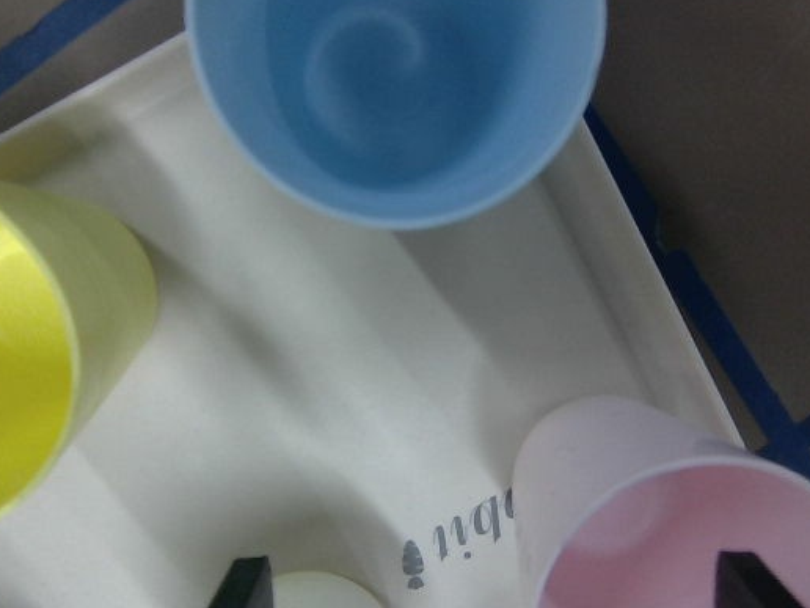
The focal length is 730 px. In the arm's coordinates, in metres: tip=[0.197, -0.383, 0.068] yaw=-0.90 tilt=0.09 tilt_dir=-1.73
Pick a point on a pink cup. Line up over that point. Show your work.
Pink cup: at (602, 472)
Going straight down, the gripper lands at: (459, 455)
Offset right in the image ≈ 0.028 m
Offset up in the image ≈ 0.017 m, after correcting for the viewing angle (in raw pixels, the point is below the landing spot)
Image right, in the arm's axes = (cos(yaw), sin(yaw)) = (cos(-0.90), sin(-0.90)) = (0.622, -0.783)
Image up, in the arm's axes = (-sin(yaw), cos(yaw)) = (0.783, 0.622)
Move = offset right · image right + offset up · image up = 0.028 · (0.622, -0.783) + 0.017 · (0.783, 0.622) = (0.031, -0.011) m
Target = tip + move = (0.197, -0.383) + (0.031, -0.011) = (0.228, -0.394) m
Distance to move = √(0.031² + (-0.011)²) = 0.033 m
Already lined up (within 0.02 m)? 0.033 ≥ 0.02, so no
